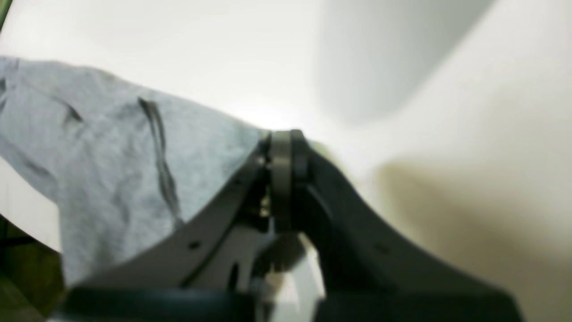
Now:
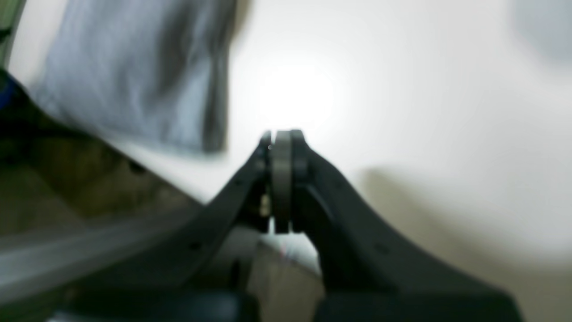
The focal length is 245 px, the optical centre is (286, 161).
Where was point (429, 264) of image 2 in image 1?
on the gripper
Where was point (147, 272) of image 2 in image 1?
on the gripper
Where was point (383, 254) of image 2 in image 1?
on the gripper
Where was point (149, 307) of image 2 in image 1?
on the gripper
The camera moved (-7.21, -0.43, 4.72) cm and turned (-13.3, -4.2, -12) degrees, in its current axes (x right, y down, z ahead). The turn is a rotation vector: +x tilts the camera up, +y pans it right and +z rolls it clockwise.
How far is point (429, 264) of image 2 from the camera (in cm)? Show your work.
In image 1: it moves with the camera, so can't triangulate
Estimated depth ≈ 5.4 cm
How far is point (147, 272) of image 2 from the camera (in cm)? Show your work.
In image 1: it moves with the camera, so can't triangulate
Estimated depth ≈ 5.0 cm
